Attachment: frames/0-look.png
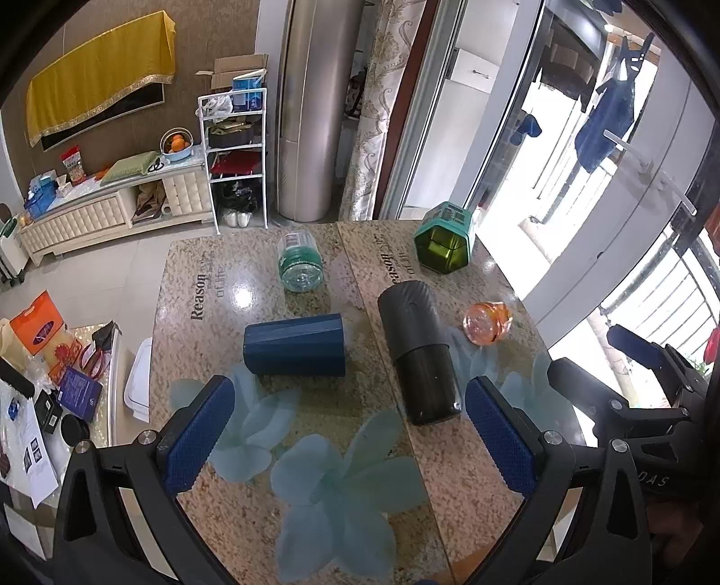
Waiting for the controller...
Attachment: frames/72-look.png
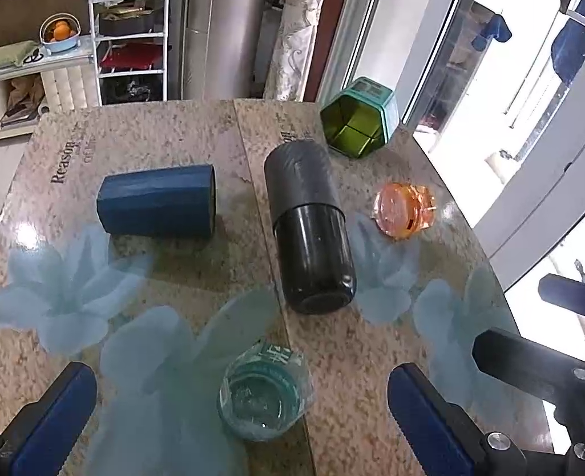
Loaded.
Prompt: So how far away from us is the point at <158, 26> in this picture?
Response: ~1.187 meters

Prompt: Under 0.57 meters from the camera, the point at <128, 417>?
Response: Yes

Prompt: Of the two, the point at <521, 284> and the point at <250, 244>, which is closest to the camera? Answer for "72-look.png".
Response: The point at <250, 244>

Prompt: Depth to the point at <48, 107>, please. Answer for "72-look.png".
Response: ~1.371 meters

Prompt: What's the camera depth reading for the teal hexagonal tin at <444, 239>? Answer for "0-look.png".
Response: ~0.433 meters

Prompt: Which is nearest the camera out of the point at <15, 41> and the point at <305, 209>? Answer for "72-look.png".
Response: The point at <305, 209>

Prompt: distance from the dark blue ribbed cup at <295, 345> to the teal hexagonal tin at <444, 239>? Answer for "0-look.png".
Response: ~0.295 meters

